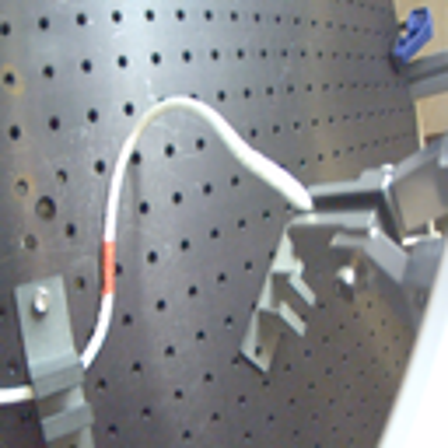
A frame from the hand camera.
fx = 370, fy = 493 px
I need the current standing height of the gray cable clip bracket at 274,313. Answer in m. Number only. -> 0.029
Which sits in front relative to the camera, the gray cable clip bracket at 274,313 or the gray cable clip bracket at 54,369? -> gray cable clip bracket at 54,369
